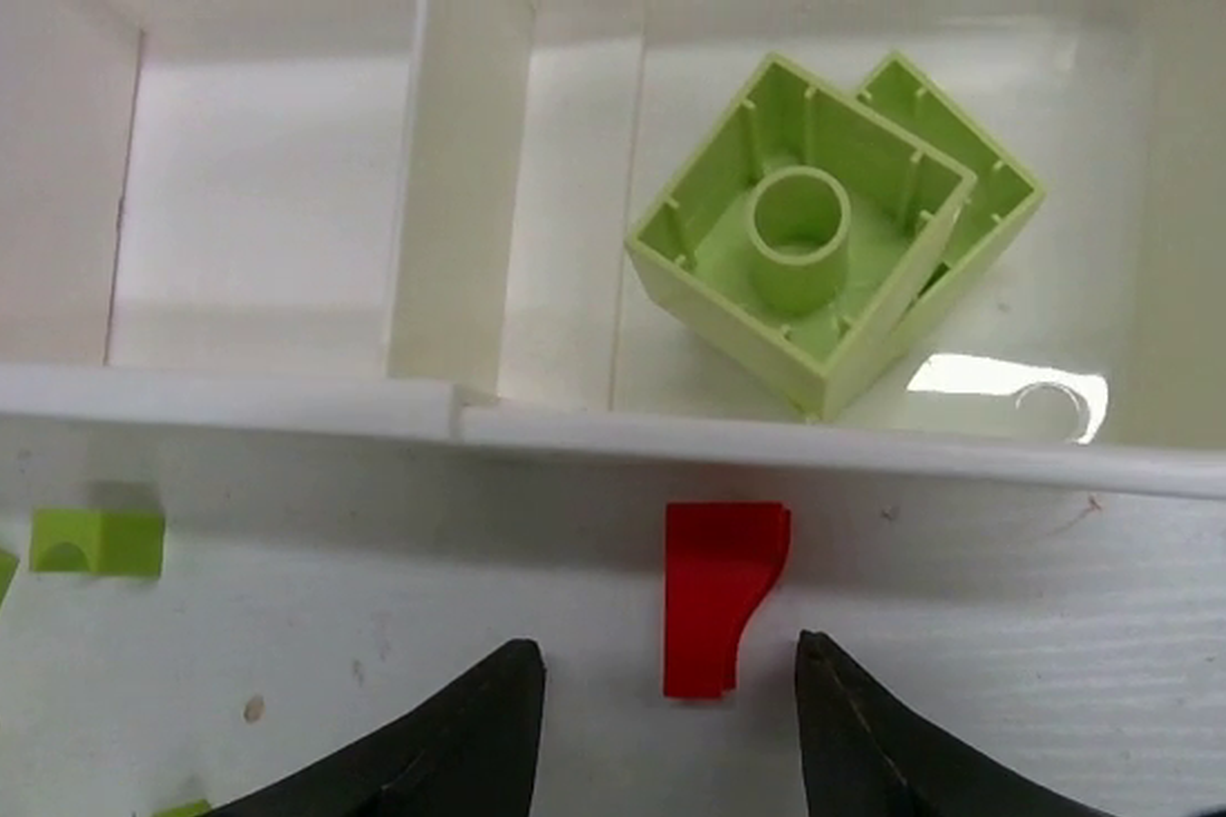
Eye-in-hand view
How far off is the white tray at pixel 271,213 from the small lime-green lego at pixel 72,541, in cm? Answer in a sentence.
Measured in 3D, the distance from the small lime-green lego at pixel 72,541 to the white tray at pixel 271,213 is 7.4 centimeters.
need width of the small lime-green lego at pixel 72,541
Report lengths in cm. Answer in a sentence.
The breadth of the small lime-green lego at pixel 72,541 is about 1.2 centimeters.
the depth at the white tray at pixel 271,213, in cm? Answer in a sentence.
The camera depth at the white tray at pixel 271,213 is 17.4 centimeters.
